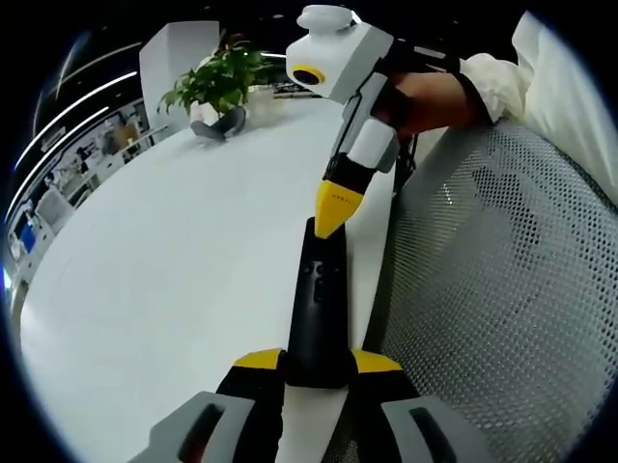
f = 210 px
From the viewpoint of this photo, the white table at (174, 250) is 19 cm away.
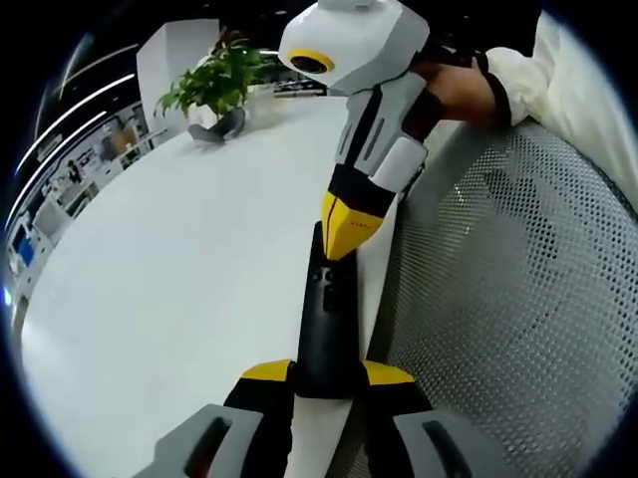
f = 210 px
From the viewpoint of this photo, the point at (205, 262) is 18 cm away.
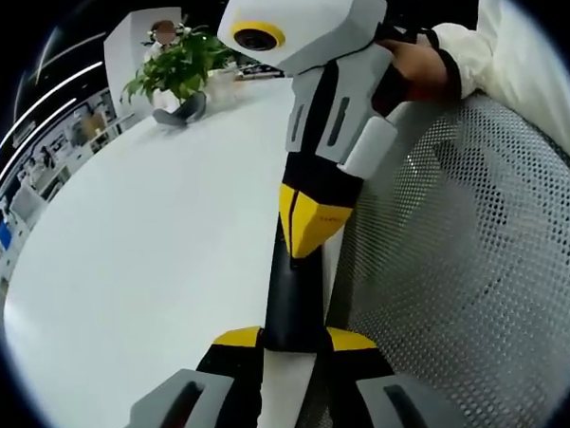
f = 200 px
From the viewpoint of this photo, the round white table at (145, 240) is 19 cm away.
